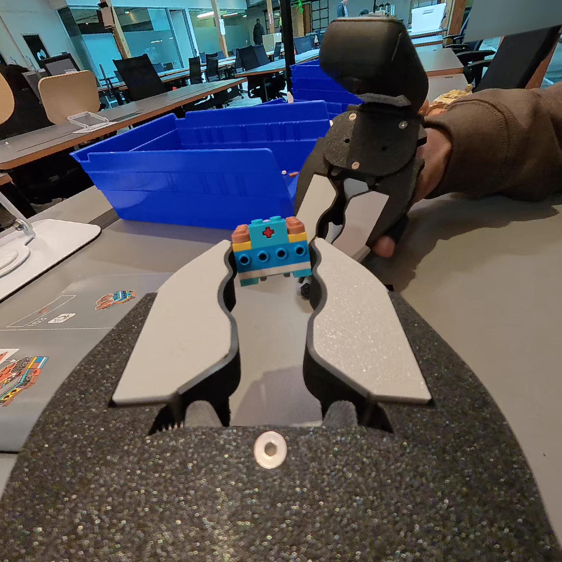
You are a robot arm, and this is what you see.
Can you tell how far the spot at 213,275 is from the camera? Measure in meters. From the viewpoint of this photo, the spot at 213,275 is 0.101 m away.
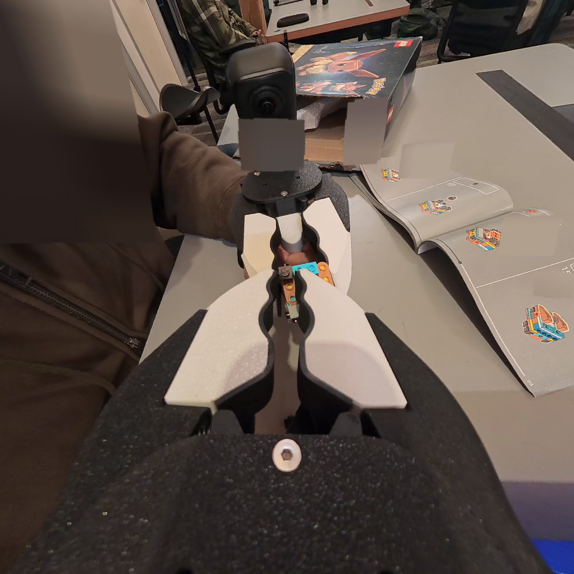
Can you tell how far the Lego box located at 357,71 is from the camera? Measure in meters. From the viewpoint of this photo, the Lego box located at 357,71 is 0.433 m away.
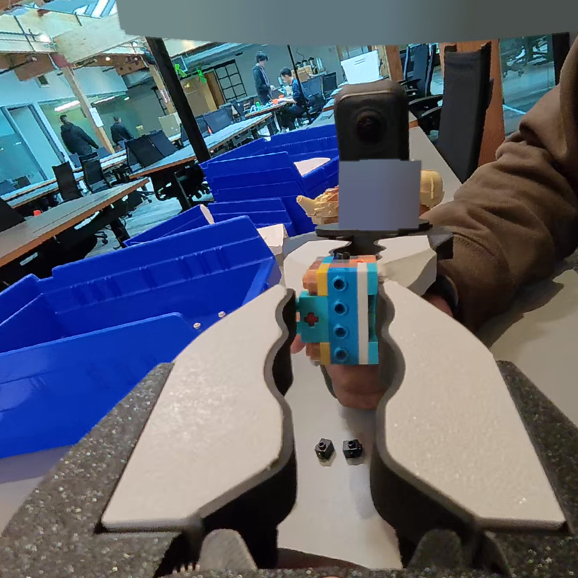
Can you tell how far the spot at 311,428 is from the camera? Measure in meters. From the viewpoint of this photo, the spot at 311,428 is 0.292 m away.
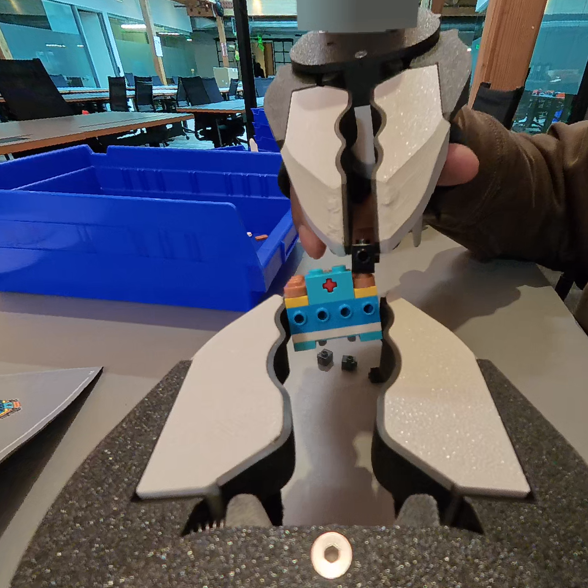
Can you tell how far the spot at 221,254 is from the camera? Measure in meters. From the viewpoint of this photo, the spot at 221,254 is 0.288 m away.
